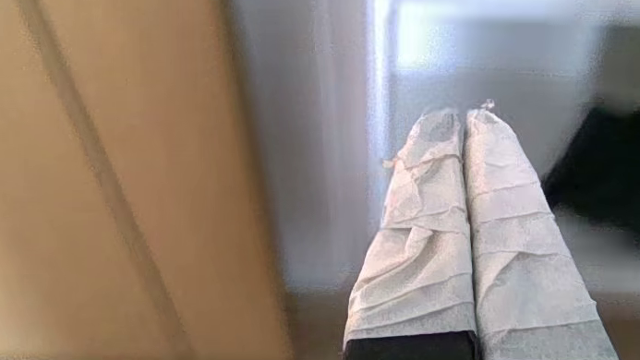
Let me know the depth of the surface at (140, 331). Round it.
roughly 89cm
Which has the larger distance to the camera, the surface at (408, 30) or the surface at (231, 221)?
the surface at (408, 30)
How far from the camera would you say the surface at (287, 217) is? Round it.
roughly 87cm
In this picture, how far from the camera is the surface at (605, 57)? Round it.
roughly 128cm
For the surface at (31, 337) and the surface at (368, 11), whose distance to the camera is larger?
the surface at (31, 337)
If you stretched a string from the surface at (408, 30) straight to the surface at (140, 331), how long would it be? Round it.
roughly 79cm
